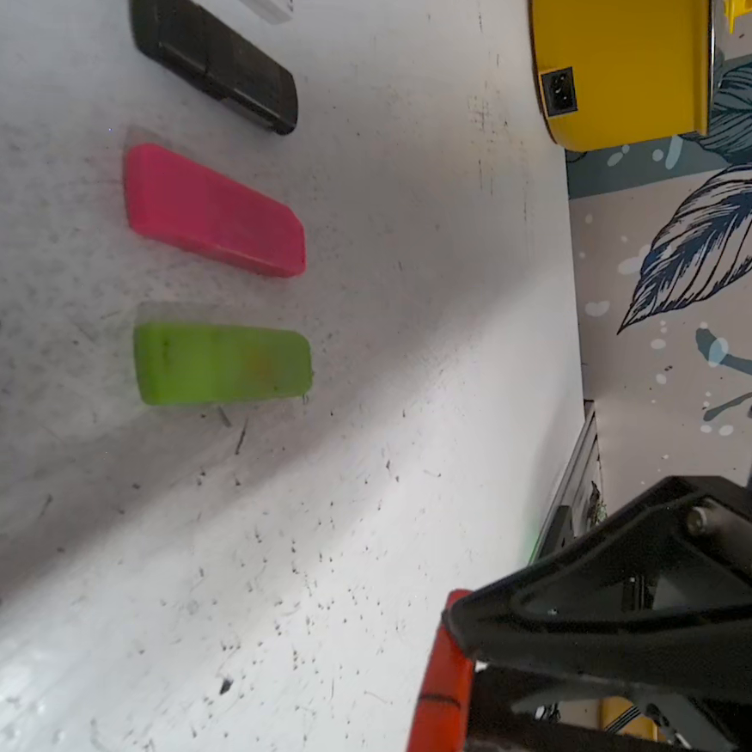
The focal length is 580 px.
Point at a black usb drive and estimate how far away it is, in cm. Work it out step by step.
Position in the image: (181, 37)
Endpoints: (131, 1), (297, 116)
Span in pixels = √((297 - 131)² + (116 - 1)²) = 202 px
True span ≈ 5.0 cm
Distance from the camera = focal length × true span / span in pixels = 580 × 5.0 / 202 = 14.4 cm
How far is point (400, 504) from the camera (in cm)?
25.4
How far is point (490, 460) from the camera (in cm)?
36.1
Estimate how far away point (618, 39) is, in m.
0.412
